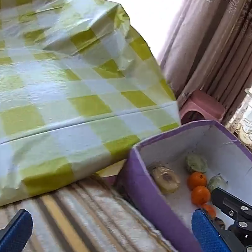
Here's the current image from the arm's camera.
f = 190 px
Of the purple-rimmed white cardboard box at (161, 215) and the yellow-and-white checked plastic cover at (1, 106), which lies nearer to the camera?
purple-rimmed white cardboard box
Of the spot at (125, 129) and the spot at (227, 44), which lies nearer to the camera?
spot at (125, 129)
Of the spot at (46, 51) and the wrapped halved pale fruit at (166, 179), which lies nearer to the camera?
wrapped halved pale fruit at (166, 179)
Of the spot at (135, 52) and the spot at (76, 112), which lies nearer to the camera?
spot at (76, 112)
Of the spot at (181, 189) and the spot at (186, 103), which lies nearer to the camera?
spot at (181, 189)
How far do you reckon the spot at (181, 189) is from the purple-rimmed white cardboard box at (161, 215)? I need it in inches. Number only.
7.7
Let me check the distance from the wrapped halved pale fruit at (166, 179) to the yellow-and-white checked plastic cover at (1, 106). I need it in inches. Number only.
12.2
